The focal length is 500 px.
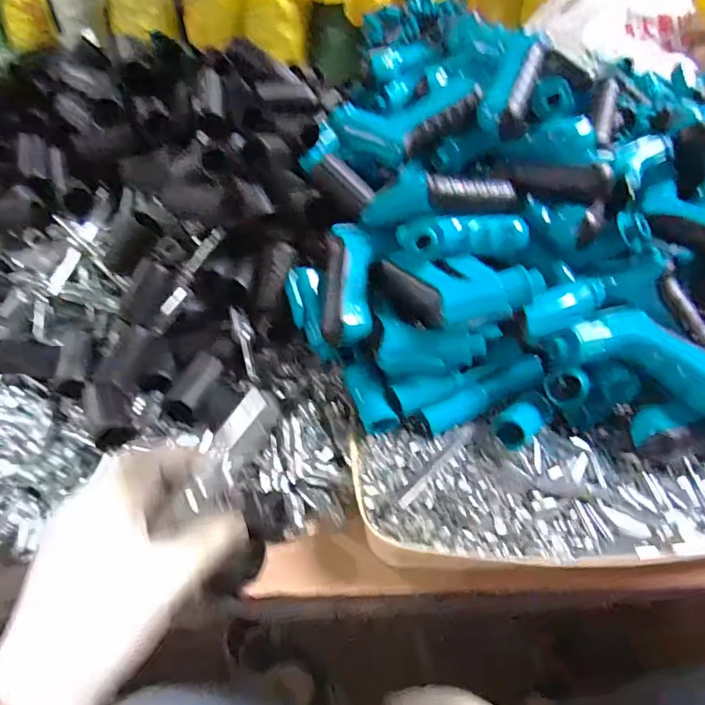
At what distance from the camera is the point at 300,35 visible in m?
2.344

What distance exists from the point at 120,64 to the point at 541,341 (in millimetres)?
548

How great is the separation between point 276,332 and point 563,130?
0.319m

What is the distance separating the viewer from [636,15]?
4.012ft

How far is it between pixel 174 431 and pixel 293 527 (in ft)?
0.455

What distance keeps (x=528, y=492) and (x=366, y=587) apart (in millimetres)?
145

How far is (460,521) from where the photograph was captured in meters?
0.370

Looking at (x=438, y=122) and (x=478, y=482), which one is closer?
(x=478, y=482)

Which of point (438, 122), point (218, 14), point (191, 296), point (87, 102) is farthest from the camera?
point (218, 14)

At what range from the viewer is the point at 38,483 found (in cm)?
43.6

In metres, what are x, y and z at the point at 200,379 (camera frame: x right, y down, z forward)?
(-0.138, 0.024, 0.450)

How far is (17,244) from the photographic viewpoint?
52.2 cm

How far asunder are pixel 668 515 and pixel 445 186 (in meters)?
0.313

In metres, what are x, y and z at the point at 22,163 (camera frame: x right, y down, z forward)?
(-0.372, -0.213, 0.559)

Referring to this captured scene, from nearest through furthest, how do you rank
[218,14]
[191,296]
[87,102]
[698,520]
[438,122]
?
[698,520] → [438,122] → [191,296] → [87,102] → [218,14]

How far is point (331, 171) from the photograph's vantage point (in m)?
0.454

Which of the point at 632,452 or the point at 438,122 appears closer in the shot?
the point at 632,452

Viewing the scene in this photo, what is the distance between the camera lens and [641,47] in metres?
1.203

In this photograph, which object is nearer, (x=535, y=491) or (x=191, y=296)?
(x=535, y=491)

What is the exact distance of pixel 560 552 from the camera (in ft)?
1.167

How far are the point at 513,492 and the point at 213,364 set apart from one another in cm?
28.2

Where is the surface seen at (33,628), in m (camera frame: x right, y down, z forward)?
(-0.143, 0.124, 0.222)

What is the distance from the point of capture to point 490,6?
7.730 feet
